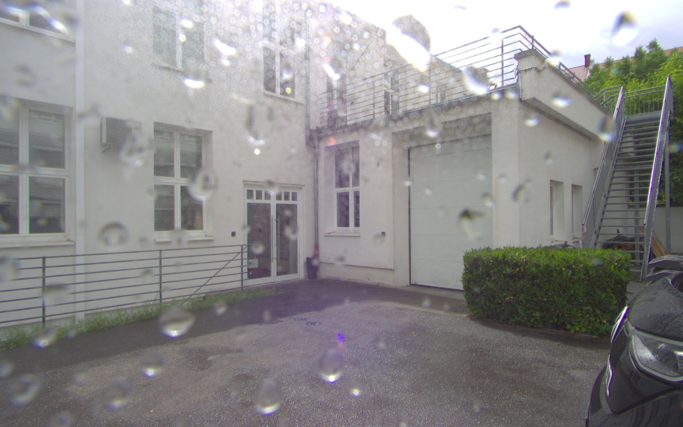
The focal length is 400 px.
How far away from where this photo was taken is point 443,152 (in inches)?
373

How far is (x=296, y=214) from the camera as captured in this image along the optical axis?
1145cm

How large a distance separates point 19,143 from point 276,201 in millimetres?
5785

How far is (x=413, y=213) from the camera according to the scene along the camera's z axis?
10.1m

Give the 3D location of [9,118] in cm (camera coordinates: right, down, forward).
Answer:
(-602, -166, 703)

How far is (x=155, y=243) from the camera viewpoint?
821 centimetres

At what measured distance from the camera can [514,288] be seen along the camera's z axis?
568cm

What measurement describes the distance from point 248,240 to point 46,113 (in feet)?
15.9

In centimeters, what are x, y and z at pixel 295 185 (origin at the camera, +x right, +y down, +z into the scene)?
(-128, -76, 1110)

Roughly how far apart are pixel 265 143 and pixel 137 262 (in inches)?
165

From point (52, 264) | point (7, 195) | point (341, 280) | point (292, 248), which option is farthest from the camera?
point (7, 195)

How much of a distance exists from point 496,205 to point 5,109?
9.31 meters

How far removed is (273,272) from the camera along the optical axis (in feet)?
34.8

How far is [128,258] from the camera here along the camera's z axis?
7840mm

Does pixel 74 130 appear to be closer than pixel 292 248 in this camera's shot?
Yes

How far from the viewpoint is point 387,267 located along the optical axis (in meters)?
9.72

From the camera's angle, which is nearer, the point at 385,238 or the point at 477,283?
the point at 477,283

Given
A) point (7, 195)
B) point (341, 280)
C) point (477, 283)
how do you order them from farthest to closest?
1. point (7, 195)
2. point (341, 280)
3. point (477, 283)

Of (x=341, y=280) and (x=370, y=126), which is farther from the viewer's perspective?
(x=341, y=280)

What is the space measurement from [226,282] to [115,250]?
8.50 ft

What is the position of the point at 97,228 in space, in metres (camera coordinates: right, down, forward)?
(-4.67, 0.27, 7.45)

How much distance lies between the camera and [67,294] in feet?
23.3

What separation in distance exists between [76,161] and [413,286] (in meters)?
7.66
